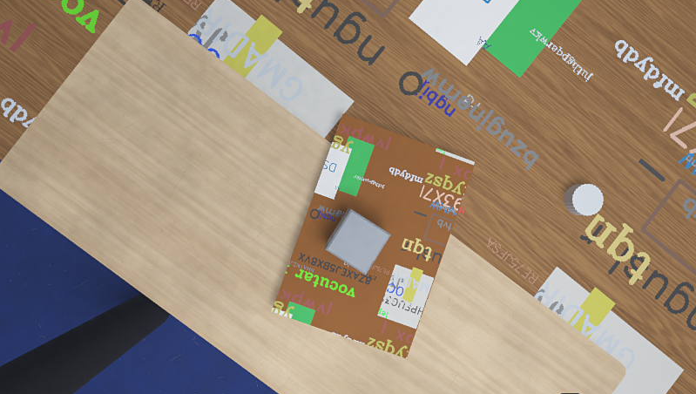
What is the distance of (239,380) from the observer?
41.75 inches

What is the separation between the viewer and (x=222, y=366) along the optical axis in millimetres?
1058

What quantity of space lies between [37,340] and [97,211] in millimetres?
893

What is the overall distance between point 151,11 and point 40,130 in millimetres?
143

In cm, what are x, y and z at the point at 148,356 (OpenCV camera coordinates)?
(-47.9, 38.4, 104.8)

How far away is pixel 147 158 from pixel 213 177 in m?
0.06

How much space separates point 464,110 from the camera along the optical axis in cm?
40.6

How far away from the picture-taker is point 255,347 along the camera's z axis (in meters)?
0.39

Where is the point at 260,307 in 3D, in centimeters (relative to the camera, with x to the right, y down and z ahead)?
(-7.9, 9.8, 39.1)

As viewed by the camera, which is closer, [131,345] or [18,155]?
[18,155]

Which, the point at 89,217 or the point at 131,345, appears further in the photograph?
the point at 131,345

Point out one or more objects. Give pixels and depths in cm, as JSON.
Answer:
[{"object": "book", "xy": [397, 202], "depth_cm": 38.5}, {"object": "cap", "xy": [584, 200], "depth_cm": 39.7}, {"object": "cube", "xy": [357, 241], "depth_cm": 34.5}]

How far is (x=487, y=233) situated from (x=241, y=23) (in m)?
0.29

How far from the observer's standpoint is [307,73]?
1.304 ft

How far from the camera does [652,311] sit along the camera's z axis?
41.5cm

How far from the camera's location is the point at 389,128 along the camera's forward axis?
0.40 metres

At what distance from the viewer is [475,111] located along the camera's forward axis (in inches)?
15.99
